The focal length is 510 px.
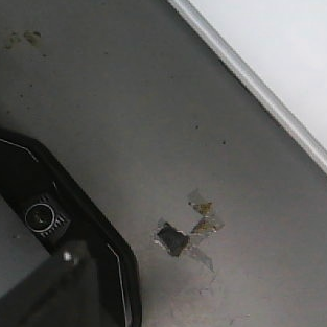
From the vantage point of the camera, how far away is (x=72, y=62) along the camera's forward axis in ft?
3.64

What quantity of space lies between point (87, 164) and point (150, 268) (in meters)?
0.25

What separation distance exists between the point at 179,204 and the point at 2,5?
1.842 feet

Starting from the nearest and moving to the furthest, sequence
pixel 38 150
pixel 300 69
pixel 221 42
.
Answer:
pixel 300 69 → pixel 221 42 → pixel 38 150

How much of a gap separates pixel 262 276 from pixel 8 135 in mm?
579

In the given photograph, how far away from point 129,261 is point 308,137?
0.66 meters

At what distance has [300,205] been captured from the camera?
3.468 feet

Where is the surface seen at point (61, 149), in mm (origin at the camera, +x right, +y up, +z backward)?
(-208, 31, -1091)

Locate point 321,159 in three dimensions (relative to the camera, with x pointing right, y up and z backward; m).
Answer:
(0.133, 0.003, -0.424)

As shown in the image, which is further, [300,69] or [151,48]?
[151,48]

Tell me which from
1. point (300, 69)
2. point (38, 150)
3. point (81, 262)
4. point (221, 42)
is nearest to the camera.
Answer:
point (81, 262)

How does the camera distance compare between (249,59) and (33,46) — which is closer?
(249,59)

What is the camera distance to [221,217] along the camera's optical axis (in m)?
1.06

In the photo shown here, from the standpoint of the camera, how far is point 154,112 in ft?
3.59

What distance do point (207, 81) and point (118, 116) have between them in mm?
202

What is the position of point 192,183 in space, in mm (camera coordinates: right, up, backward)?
(61, -41, -1073)

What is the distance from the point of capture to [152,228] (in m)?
1.07

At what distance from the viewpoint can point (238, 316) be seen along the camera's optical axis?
41.04 inches

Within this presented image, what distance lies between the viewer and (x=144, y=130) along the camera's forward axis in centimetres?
109.1

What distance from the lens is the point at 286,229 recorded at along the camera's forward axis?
3.455 ft

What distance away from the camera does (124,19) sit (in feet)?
3.67

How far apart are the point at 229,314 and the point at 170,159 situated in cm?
33.3

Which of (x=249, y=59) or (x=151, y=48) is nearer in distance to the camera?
(x=249, y=59)
